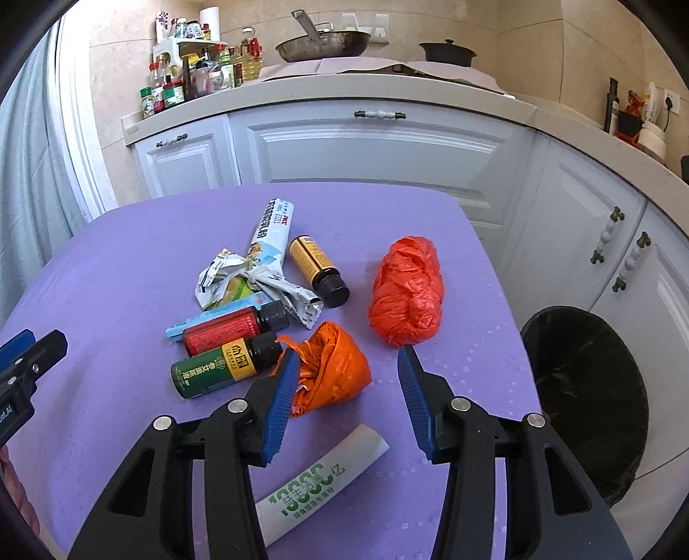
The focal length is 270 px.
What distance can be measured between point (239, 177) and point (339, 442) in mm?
742

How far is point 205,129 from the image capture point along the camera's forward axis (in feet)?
1.786

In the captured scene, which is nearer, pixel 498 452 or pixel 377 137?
pixel 498 452

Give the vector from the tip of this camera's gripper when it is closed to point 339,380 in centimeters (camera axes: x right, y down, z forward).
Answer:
(-0.5, 0.6, -1.0)

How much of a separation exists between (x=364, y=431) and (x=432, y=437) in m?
0.055

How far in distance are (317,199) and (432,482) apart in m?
0.319

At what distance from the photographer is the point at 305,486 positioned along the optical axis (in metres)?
0.095

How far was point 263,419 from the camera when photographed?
0.238ft

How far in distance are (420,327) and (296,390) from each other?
7.2 cm

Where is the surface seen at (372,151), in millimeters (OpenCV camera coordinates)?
(60, -343, 591)

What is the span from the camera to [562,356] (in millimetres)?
302

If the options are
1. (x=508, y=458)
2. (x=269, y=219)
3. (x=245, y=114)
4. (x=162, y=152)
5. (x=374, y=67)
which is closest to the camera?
(x=508, y=458)

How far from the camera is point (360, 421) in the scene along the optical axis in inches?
5.08

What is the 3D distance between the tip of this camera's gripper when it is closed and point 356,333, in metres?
0.045

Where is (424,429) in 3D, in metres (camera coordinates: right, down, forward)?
(0.025, 0.045, 0.074)

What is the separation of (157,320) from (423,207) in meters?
0.311

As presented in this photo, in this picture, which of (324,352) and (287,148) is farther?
(287,148)

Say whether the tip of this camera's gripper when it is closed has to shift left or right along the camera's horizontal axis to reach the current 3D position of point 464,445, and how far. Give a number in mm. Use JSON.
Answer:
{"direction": "right", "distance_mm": 31}

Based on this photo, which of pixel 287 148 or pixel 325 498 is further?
pixel 287 148

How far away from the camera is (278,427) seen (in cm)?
7.8

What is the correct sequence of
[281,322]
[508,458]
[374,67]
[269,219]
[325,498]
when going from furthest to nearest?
[374,67] > [269,219] > [281,322] > [325,498] > [508,458]

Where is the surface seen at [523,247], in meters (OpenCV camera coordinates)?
(0.486, -0.118, 0.609)

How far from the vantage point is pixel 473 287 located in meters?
0.203

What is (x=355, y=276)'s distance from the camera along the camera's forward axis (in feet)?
0.703

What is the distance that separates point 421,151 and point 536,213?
0.338 m

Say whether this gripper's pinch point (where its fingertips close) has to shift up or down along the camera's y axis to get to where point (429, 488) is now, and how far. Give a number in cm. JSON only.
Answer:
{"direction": "down", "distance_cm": 6.1}

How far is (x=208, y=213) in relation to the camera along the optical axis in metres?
0.315
